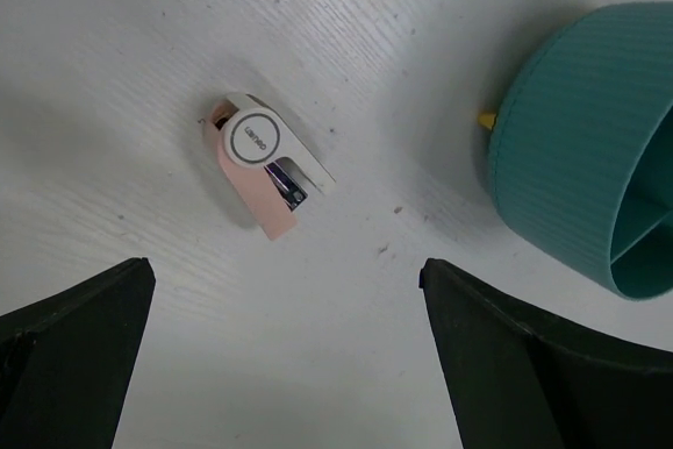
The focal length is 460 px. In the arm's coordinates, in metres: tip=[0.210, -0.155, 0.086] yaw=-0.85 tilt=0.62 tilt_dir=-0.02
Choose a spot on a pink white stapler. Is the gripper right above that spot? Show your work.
Pink white stapler: at (248, 135)
Spot straight below the gripper: (220, 187)
Error right in the image: about 0.006 m
Error up in the image: about 0.031 m
Image right, in the arm's axes = (cos(yaw), sin(yaw)) = (cos(-0.85), sin(-0.85)) = (0.660, -0.751)
Image up, in the arm's axes = (-sin(yaw), cos(yaw)) = (0.751, 0.660)
Move = error right * image right + error up * image up = 0.006 * (0.660, -0.751) + 0.031 * (0.751, 0.660) = (0.027, 0.016) m
Target = tip + move = (0.210, -0.155) + (0.027, 0.016) = (0.237, -0.139) m
Distance to move = sqrt(0.027^2 + 0.016^2) = 0.031 m
Lined up (within 0.02 m)? 0.031 >= 0.02, so no
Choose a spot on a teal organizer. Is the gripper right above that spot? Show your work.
Teal organizer: at (581, 143)
Spot straight below the gripper: (220, 187)
Error right in the image: about 0.148 m
Error up in the image: about 0.019 m
Image right, in the arm's axes = (cos(yaw), sin(yaw)) = (cos(-0.85), sin(-0.85)) = (0.660, -0.751)
Image up, in the arm's axes = (-sin(yaw), cos(yaw)) = (0.751, 0.660)
Move = error right * image right + error up * image up = 0.148 * (0.660, -0.751) + 0.019 * (0.751, 0.660) = (0.112, -0.099) m
Target = tip + move = (0.210, -0.155) + (0.112, -0.099) = (0.322, -0.254) m
Distance to move = sqrt(0.112^2 + (-0.099)^2) = 0.149 m
Lined up (within 0.02 m)? 0.149 >= 0.02, so no
